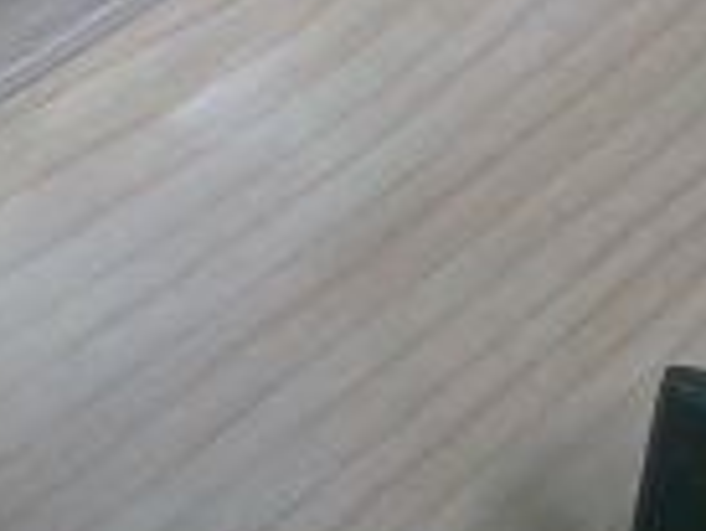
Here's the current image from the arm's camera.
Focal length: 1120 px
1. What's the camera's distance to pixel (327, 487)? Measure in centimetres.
11.1
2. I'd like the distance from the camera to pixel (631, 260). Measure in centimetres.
13.2
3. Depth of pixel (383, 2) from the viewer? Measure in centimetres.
15.0
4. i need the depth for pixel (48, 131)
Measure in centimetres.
13.1
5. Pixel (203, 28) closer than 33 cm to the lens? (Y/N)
Y
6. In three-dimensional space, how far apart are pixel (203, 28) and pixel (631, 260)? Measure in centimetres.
5.8
